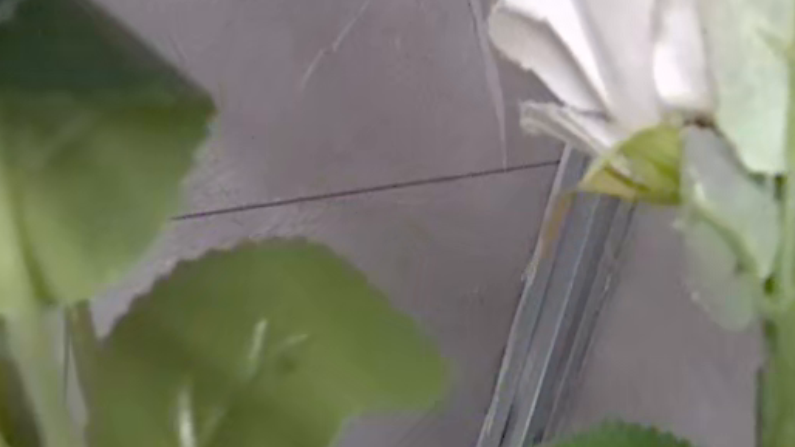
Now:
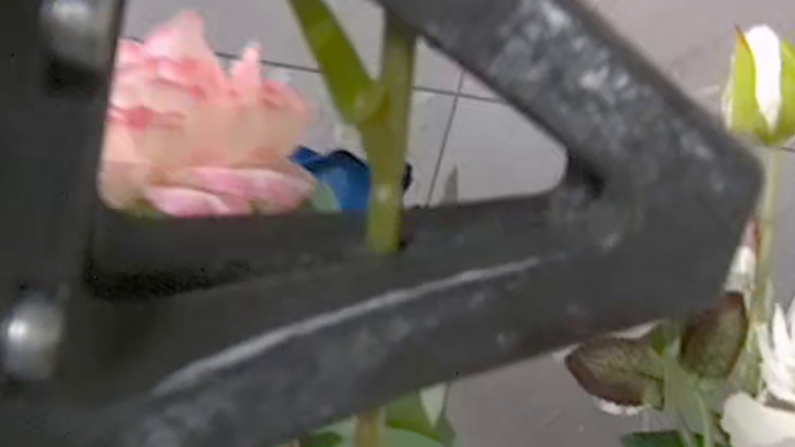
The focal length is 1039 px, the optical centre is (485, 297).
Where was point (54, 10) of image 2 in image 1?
moved
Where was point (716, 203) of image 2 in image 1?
moved
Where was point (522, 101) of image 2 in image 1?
moved
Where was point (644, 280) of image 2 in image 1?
moved
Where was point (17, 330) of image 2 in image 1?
moved
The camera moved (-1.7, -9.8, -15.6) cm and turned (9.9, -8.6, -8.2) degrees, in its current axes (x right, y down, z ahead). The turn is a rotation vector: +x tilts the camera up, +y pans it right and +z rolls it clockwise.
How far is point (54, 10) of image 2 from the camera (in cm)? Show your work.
Match in image 1: it moved, so can't triangulate
Estimated depth ≈ 6.5 cm
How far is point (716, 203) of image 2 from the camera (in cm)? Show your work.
Match in image 1: it moved, so can't triangulate
Estimated depth ≈ 9.4 cm
